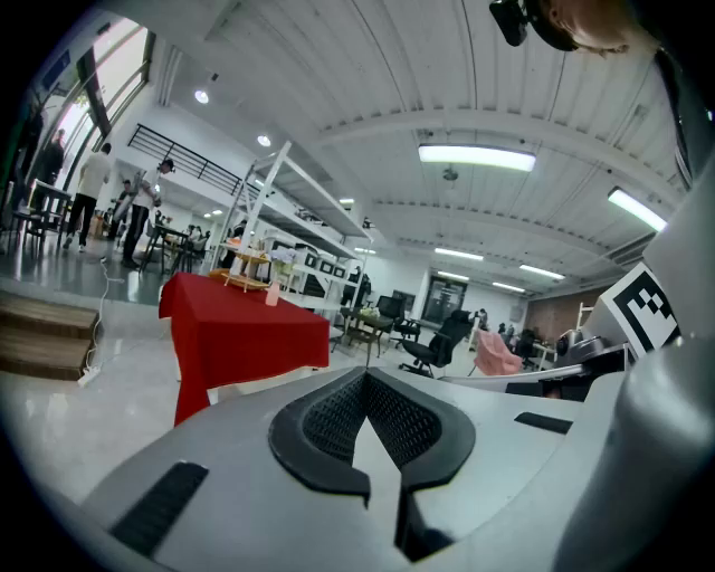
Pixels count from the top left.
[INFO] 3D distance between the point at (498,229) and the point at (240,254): 3.98 metres
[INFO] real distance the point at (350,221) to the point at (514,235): 3.23 metres
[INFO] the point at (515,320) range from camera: 4.04 metres
